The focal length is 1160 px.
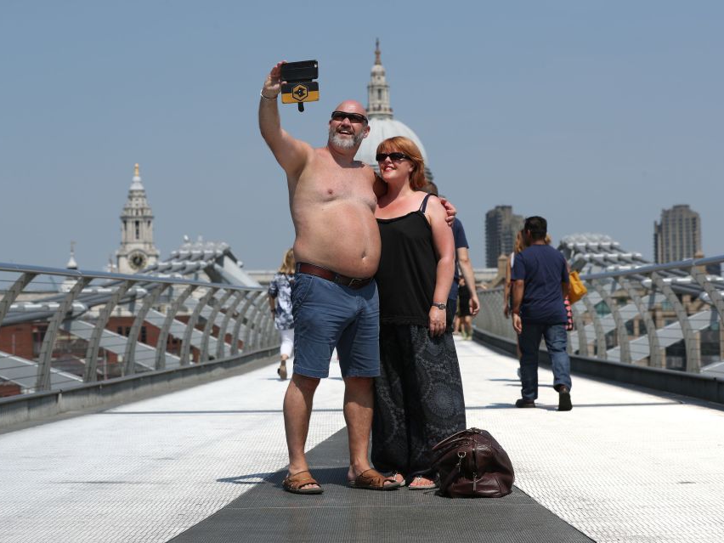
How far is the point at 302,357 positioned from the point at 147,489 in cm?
91

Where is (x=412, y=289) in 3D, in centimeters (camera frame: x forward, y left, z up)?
(540, -24, -8)

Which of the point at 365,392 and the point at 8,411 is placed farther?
the point at 8,411

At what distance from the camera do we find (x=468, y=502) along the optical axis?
15.7ft

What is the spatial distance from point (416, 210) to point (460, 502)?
56.1 inches

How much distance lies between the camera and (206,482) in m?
5.38

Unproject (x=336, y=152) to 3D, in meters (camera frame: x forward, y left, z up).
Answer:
(5.27, 0.11, 0.54)

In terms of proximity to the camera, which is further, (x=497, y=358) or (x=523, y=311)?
(x=497, y=358)

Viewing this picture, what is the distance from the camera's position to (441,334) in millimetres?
5420

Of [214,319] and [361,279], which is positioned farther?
[214,319]

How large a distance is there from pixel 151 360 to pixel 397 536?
9970 mm

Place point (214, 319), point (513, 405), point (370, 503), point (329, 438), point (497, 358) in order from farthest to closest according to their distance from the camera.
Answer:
point (497, 358) > point (214, 319) > point (513, 405) > point (329, 438) > point (370, 503)

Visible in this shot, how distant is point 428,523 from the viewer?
14.0ft

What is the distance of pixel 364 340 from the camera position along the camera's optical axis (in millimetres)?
5227

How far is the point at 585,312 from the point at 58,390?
8.12 meters

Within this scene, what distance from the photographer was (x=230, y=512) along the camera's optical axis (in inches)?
178

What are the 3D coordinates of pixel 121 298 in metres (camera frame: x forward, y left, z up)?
(10.55, 2.19, -0.25)

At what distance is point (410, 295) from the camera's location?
5.39 m

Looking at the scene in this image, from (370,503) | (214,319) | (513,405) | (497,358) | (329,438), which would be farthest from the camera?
(497,358)

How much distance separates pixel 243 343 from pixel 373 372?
568 inches

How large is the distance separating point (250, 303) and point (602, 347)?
20.3 ft

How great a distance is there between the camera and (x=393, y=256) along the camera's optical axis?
541 centimetres

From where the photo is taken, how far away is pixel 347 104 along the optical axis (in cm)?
532
